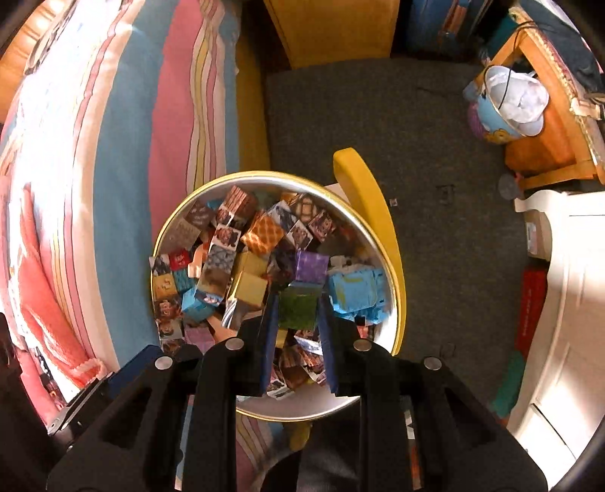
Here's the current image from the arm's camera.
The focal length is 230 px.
From the camera's viewpoint, the closer of the tin at column 303, row 401 and the green paper cube at column 299, row 314 is the green paper cube.
Of the point at column 211, row 151 and the point at column 421, row 235, the one in front from the camera's view is the point at column 211, row 151.
The straight-line distance between the point at column 211, row 151 and the tin at column 303, row 401 is 36 cm.
The z-distance from the camera to the point at column 282, row 131 is 64 cm.
distance from the green paper cube at column 299, row 314 to the point at column 397, row 423 is roughly 8 cm
From where the picture was taken, the point at column 397, row 423 is about 4 cm away.
In camera coordinates, the point at column 500, row 234 has a depth of 54 cm.
